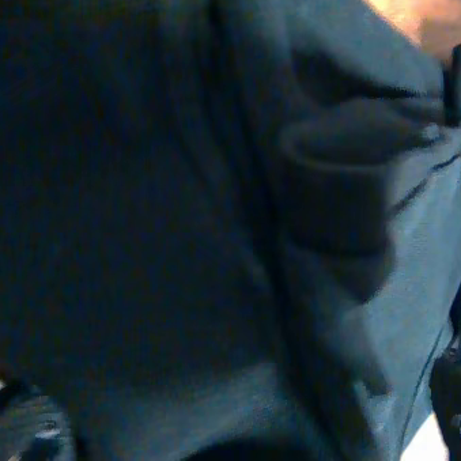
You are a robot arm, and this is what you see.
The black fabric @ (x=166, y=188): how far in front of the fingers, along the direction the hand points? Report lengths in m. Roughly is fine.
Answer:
0.04
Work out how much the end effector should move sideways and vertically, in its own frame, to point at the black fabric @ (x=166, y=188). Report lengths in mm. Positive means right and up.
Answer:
(-22, 28)
